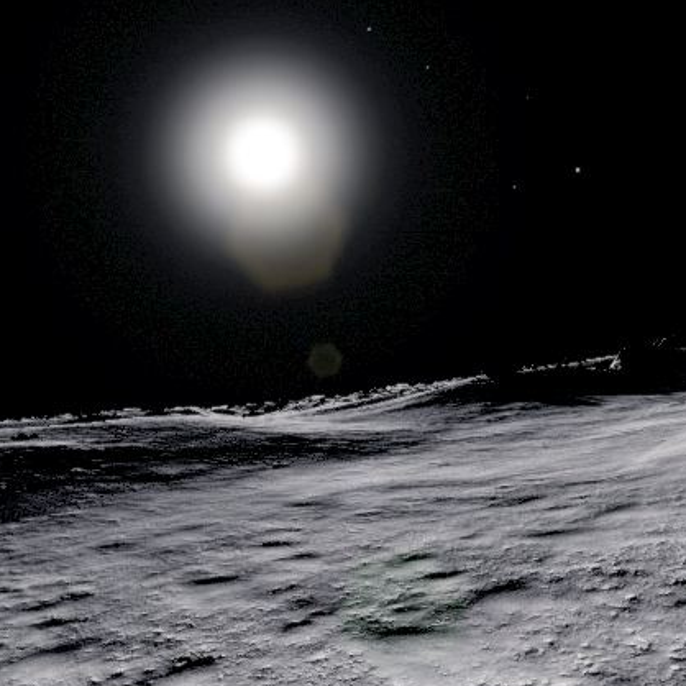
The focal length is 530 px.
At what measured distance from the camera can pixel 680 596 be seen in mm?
5357

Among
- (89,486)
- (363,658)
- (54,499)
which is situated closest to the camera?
(363,658)

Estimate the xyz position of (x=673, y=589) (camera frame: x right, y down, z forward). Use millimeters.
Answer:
(3690, 2780, 5532)

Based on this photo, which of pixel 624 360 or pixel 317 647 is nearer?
pixel 317 647

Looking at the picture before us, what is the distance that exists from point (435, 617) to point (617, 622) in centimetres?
195

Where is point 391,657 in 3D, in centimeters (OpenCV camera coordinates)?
(50, 326, 502)

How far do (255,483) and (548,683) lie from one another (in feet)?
46.0

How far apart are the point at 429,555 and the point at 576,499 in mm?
4216

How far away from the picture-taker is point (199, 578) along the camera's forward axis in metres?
8.62

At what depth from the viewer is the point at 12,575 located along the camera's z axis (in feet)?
33.0

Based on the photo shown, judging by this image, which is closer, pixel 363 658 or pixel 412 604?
pixel 363 658

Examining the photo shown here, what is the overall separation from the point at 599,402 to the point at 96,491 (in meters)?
27.1

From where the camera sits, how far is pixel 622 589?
5.76 metres

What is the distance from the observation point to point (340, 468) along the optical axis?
18.4 meters

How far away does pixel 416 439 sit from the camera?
24.0 m

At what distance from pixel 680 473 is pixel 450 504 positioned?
15.9 feet

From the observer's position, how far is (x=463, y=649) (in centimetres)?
498

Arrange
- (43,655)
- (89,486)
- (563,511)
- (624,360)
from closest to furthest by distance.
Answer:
(43,655) < (563,511) < (89,486) < (624,360)

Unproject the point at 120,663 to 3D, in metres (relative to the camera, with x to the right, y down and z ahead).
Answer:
(-2.62, 3.79, 5.69)

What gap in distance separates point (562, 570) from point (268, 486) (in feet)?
36.9

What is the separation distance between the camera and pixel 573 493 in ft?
37.1

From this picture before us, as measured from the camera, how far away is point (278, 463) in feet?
66.9

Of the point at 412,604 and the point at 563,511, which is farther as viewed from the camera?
the point at 563,511
